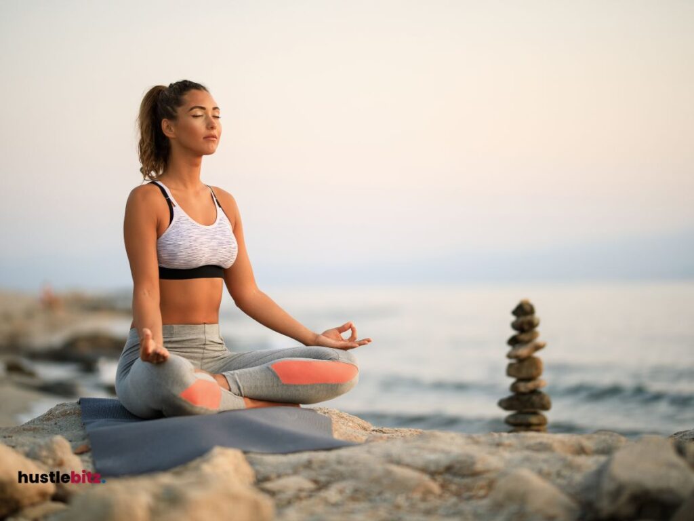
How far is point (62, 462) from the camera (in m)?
3.021
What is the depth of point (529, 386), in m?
7.285
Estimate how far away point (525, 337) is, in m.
7.246
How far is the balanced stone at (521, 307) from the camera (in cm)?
721.5
